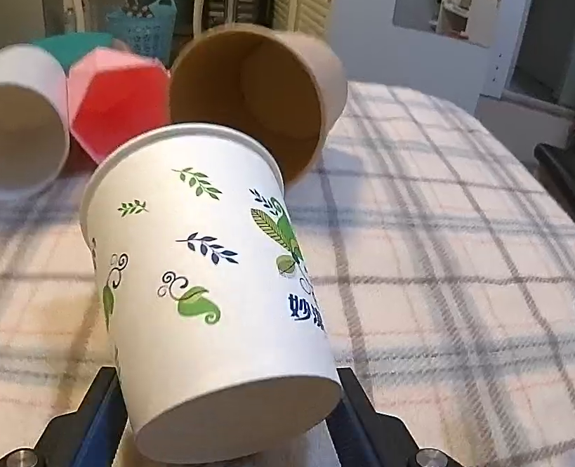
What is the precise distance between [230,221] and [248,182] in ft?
0.054

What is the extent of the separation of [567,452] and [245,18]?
2435mm

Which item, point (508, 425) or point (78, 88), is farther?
point (78, 88)

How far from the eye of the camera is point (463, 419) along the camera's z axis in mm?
137

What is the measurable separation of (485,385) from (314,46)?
19.1 centimetres

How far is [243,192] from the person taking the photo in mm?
112

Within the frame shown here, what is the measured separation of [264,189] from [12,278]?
4.83 inches

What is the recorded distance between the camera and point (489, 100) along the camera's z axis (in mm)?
1450

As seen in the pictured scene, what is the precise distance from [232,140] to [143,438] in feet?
0.280

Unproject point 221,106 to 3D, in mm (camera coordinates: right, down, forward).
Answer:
(-39, -79, 256)

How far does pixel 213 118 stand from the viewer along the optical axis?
0.820 ft

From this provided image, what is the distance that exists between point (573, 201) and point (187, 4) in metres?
2.375

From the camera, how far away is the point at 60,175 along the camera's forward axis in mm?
226

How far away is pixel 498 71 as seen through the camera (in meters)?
1.394

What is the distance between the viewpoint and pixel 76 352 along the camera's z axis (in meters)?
0.137

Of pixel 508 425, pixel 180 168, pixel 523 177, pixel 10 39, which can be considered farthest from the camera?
pixel 10 39

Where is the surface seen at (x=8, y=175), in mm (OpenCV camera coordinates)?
(-151, -35, 200)

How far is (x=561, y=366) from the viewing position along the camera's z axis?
6.32 inches

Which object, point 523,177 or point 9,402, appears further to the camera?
point 523,177

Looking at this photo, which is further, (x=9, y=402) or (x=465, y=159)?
(x=465, y=159)

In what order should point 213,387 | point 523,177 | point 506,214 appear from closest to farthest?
point 213,387, point 506,214, point 523,177

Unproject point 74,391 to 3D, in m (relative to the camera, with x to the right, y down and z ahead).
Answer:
(-0.070, 0.052, 0.124)

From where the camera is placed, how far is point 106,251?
10.7 centimetres
